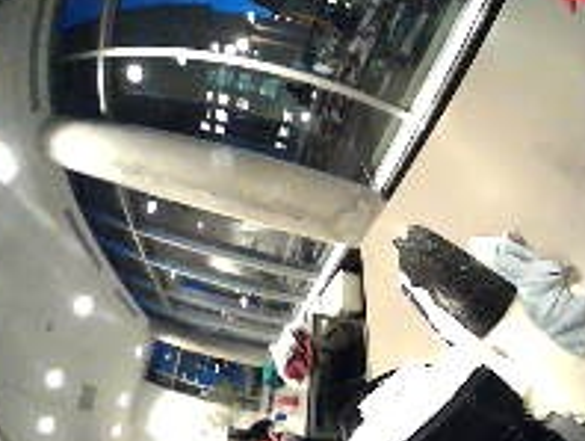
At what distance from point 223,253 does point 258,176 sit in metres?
2.10

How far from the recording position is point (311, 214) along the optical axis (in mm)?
1857

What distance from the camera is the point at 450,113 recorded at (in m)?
0.60

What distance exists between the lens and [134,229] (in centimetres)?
334.6

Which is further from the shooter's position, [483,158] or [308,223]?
[308,223]

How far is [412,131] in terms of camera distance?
168.7cm

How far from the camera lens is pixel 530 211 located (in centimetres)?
26.5

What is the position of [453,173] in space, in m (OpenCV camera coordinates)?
(0.454, -0.143, 0.531)

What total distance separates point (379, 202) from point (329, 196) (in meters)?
0.47

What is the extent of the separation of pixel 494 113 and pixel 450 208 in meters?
0.29

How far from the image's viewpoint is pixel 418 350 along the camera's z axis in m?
0.47

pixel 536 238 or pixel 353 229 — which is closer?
pixel 536 238

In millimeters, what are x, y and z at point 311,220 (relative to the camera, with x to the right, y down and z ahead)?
(158, -1, 1880)

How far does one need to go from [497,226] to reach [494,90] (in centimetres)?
39.4

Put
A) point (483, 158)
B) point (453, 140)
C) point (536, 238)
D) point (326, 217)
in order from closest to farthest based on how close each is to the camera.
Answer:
point (536, 238) < point (483, 158) < point (453, 140) < point (326, 217)

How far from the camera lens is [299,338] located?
1.72m

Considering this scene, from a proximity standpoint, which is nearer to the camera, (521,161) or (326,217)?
(521,161)

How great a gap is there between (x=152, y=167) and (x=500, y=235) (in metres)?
2.26

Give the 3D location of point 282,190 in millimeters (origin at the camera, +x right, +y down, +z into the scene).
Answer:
(-87, -240, 1823)

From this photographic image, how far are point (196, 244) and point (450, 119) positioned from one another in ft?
11.99

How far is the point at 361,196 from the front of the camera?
1.88 m

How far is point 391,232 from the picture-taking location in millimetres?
825

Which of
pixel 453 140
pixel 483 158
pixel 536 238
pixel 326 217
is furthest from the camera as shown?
pixel 326 217
